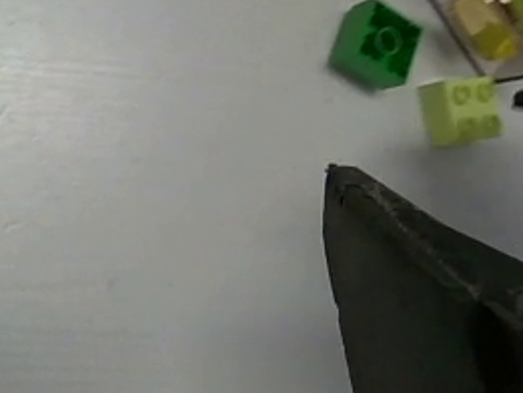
Using the usual image convention with the origin at the top-left corner, which has a greater row index: the yellow-green lego located at x=461, y=107 or the dark green lego located at x=375, y=47?
=> the yellow-green lego
A person stands across from the camera looking straight at it. To that person, is the yellow-green lego located at x=461, y=107 on the right or left side of the dark green lego located at x=375, y=47?
=> left
Which is horizontally closer to the left edge of the image, the yellow-green lego located at x=461, y=107 or the dark green lego located at x=375, y=47?
=> the dark green lego
Turn the image a quarter turn counterclockwise. Which of the dark green lego located at x=375, y=47 or the yellow-green lego located at x=461, y=107 would then be further left?
=> the dark green lego
